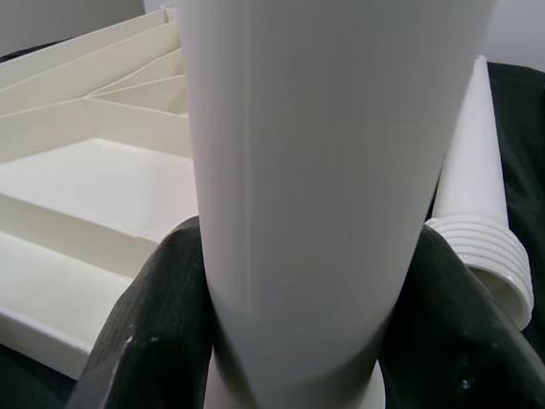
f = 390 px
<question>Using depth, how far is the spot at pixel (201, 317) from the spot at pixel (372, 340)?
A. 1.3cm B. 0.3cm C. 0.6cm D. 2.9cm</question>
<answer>D. 2.9cm</answer>
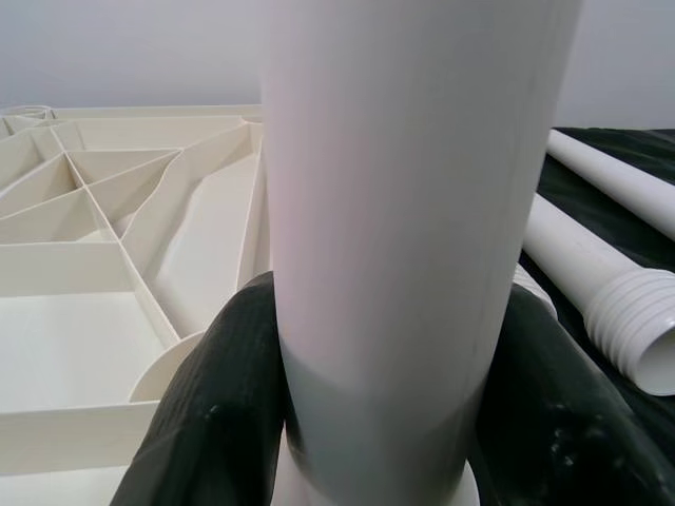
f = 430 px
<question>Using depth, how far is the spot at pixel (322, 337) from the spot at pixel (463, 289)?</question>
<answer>1.9cm.</answer>
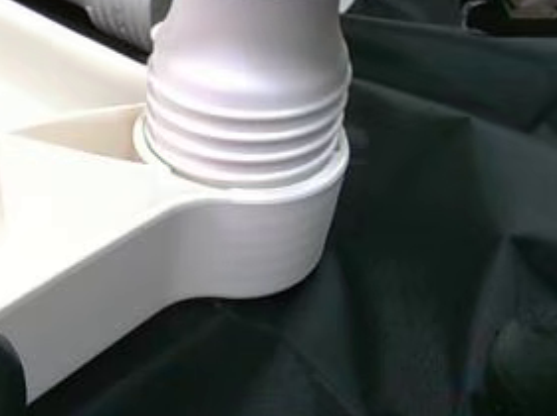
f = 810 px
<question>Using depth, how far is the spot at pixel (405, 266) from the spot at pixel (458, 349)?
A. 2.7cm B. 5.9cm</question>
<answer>A. 2.7cm</answer>
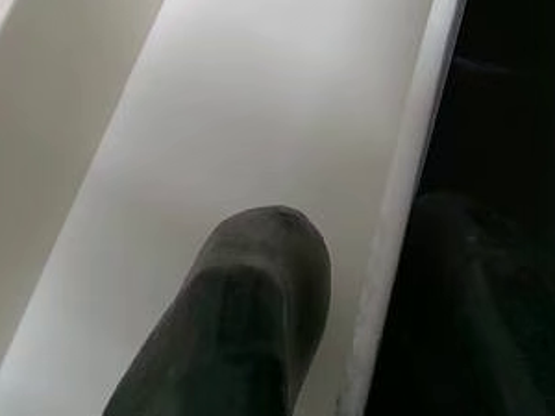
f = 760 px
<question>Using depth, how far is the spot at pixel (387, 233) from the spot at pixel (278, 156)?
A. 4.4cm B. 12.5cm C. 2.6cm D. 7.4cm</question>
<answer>D. 7.4cm</answer>
